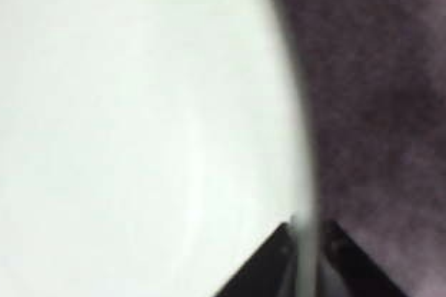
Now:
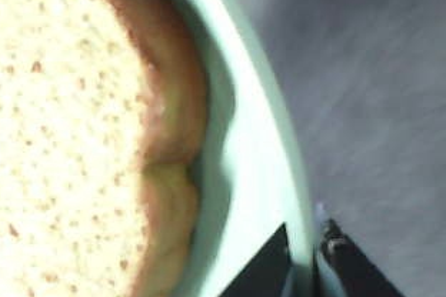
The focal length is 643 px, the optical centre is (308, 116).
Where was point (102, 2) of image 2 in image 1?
out of view
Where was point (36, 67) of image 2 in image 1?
out of view
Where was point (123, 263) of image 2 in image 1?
out of view
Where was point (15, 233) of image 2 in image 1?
out of view
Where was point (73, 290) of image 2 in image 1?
out of view
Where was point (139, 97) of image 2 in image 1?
out of view
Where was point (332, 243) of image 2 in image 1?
on the gripper
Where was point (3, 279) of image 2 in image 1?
out of view
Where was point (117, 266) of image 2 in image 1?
out of view
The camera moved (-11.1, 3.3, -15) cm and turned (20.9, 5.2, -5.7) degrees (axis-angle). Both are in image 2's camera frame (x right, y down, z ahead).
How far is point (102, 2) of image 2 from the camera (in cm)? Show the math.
Match in image 1: out of view, so can't triangulate
Depth by eye ≈ 14.0 cm
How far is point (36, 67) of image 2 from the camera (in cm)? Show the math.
Match in image 1: out of view, so can't triangulate
Depth by eye ≈ 15.1 cm
